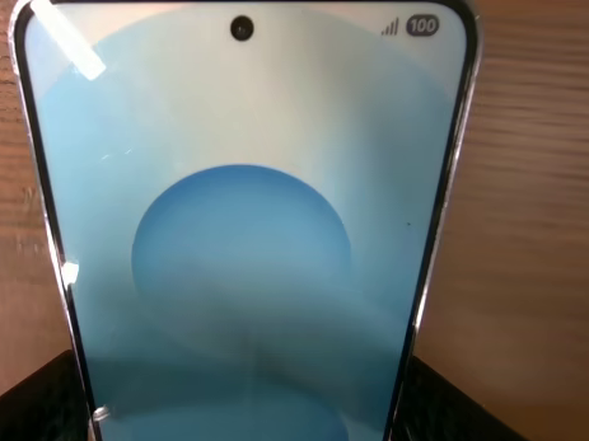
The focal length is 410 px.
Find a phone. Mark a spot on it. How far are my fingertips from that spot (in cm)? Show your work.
Where the fingertips would meet: pixel (237, 375), depth ≈ 9.5 cm
Phone: pixel (247, 125), depth ≈ 6.6 cm
Ahead = object depth - fingertip depth = 6.6 - 9.5 = -2.9 cm
Right of the fingertips ≈ 0.2 cm
Down from the fingertips ≈ -5.1 cm
Total distance = sqrt(ahead^2 + right^2 + down^2) = sqrt((-2.9)^2 + 0.2^2 + (-5.1)^2) = 5.9 cm
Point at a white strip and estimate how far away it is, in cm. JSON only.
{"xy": [60, 29], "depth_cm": 6.1}
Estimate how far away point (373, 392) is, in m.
0.087
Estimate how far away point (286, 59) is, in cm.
6.3
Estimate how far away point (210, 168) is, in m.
0.069
